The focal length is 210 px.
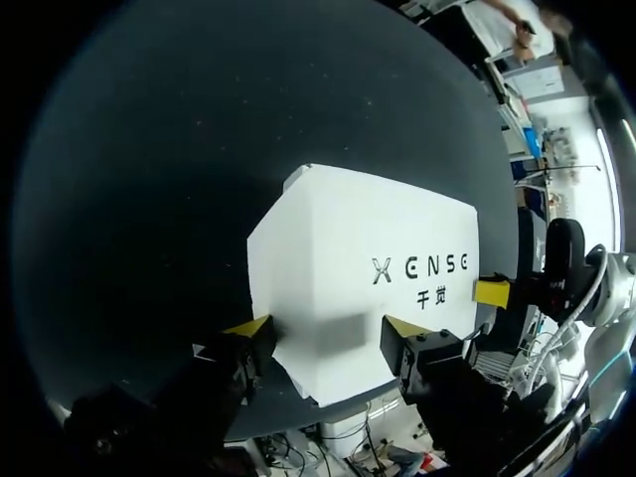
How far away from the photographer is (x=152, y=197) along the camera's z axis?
9.9 cm

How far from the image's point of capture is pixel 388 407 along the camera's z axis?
4.146 ft

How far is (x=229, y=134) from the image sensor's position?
0.394ft

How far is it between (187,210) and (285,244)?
7.0 cm

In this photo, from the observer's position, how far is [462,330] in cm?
19.9

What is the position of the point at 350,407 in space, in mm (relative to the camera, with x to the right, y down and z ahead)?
(24, 170, 170)

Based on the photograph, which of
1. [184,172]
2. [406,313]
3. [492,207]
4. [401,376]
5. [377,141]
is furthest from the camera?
[492,207]

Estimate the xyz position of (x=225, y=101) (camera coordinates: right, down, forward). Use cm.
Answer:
(-7.7, -10.8, 11.6)

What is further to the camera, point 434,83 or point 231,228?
point 434,83

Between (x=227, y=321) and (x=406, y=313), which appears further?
(x=406, y=313)

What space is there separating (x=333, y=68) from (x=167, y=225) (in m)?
0.20

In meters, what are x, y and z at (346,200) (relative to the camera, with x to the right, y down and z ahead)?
(0.011, -0.026, 0.119)

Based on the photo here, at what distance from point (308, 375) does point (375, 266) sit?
83 millimetres

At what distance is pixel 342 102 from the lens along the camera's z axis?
159 millimetres

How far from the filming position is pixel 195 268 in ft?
0.38

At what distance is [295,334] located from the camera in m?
0.12

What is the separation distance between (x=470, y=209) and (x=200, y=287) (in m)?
0.26

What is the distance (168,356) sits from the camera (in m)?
0.10

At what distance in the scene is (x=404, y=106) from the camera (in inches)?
7.68

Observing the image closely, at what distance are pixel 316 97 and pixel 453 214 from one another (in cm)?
16.5

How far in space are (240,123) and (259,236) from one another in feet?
0.28

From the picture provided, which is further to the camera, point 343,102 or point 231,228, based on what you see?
point 343,102

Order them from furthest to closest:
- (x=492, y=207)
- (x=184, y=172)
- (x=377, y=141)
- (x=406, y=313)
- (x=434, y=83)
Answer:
(x=492, y=207)
(x=434, y=83)
(x=377, y=141)
(x=406, y=313)
(x=184, y=172)
